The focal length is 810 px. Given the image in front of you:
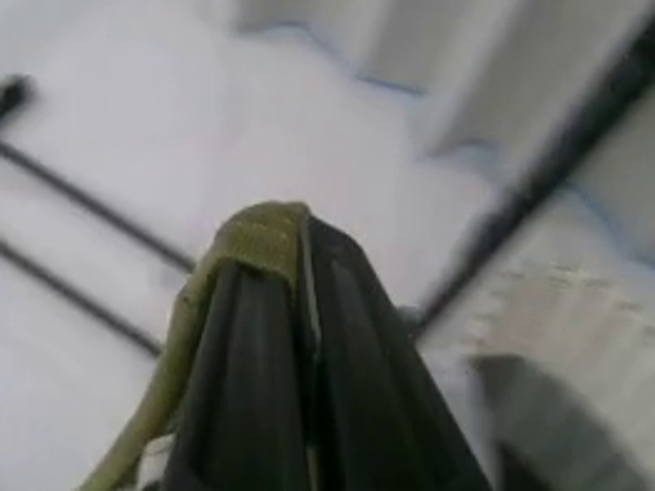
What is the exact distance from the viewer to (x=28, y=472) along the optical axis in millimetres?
1007

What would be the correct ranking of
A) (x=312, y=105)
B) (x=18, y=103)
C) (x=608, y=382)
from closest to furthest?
(x=608, y=382) < (x=18, y=103) < (x=312, y=105)

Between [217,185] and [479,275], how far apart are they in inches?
25.56

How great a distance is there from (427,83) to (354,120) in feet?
0.493

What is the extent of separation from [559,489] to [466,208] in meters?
0.576

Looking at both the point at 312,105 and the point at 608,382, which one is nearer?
the point at 608,382

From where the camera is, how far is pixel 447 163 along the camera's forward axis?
4.894 ft

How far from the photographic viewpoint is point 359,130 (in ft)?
4.858

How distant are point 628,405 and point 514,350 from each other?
12.8 cm

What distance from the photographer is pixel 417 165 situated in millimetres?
1475

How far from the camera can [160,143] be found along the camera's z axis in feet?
4.407

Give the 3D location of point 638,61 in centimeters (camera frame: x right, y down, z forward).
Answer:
(20.4, -12.2, 56.8)

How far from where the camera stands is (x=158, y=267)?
121.6cm

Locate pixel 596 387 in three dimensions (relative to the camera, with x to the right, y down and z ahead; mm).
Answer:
(282, 152, 897)

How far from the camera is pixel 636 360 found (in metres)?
0.844

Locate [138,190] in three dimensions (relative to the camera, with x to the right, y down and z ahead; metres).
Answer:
(-0.310, -0.089, 1.282)

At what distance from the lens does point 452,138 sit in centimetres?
145.3

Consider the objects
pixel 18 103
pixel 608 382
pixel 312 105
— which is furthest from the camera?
pixel 312 105

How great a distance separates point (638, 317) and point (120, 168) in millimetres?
821

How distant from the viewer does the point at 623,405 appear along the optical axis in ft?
2.871

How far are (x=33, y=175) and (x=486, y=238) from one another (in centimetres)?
78.7

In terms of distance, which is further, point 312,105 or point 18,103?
point 312,105
